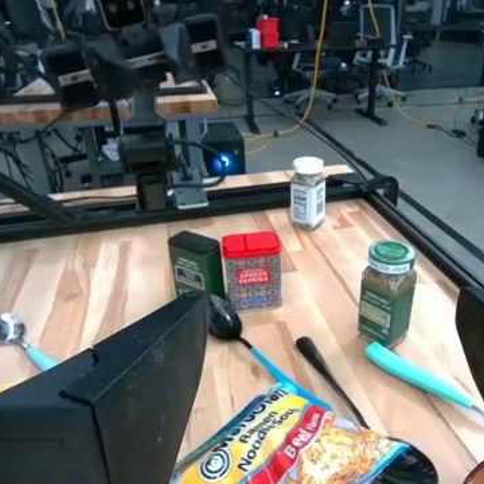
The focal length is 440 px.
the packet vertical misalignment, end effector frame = Down: 0.180 m
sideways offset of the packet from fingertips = Left: 0.021 m
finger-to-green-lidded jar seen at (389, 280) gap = 0.319 m
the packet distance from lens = 0.300 m
